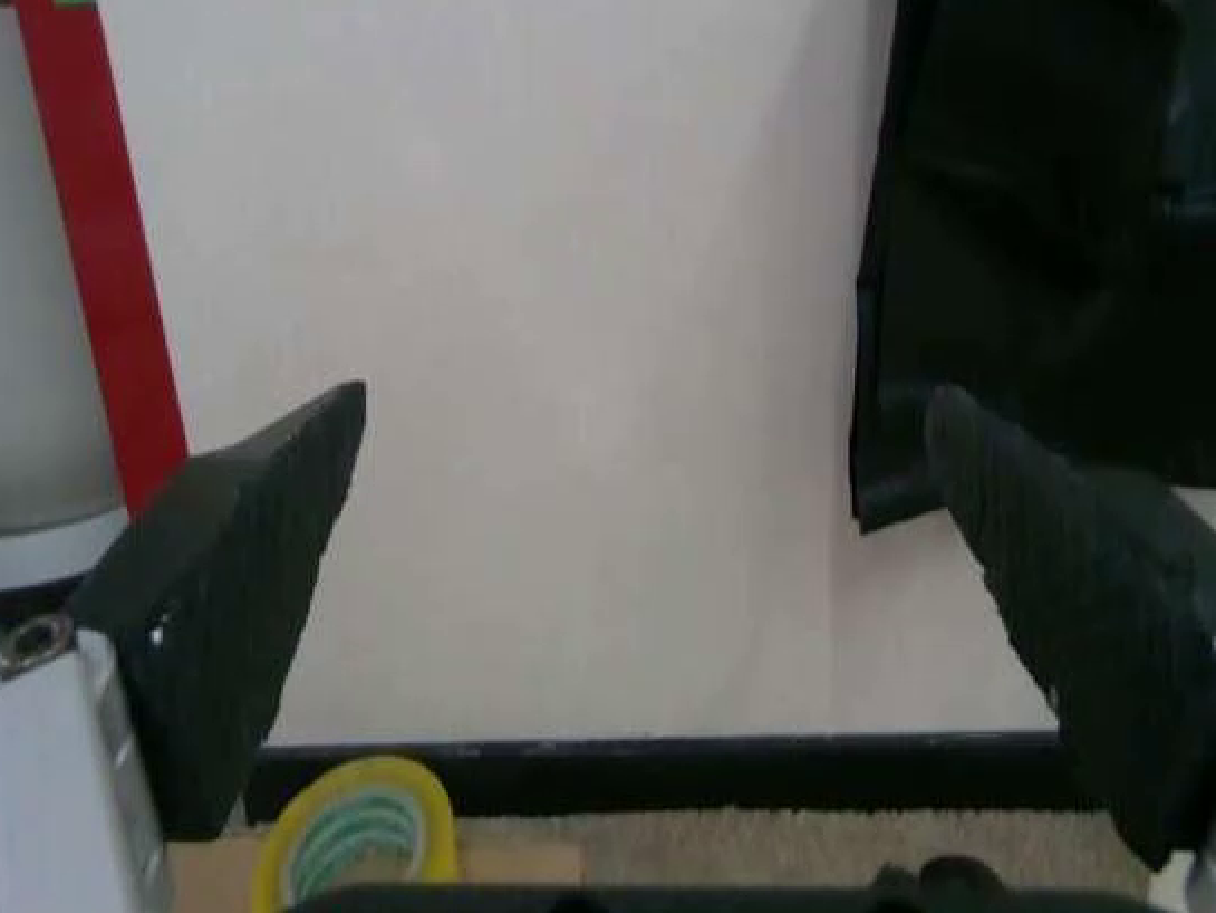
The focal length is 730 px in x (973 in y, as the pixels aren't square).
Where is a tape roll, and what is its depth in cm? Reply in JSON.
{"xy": [371, 806], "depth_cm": 46.3}
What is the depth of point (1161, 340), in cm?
41.5
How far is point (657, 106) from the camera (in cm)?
43.0
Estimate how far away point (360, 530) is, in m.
0.521
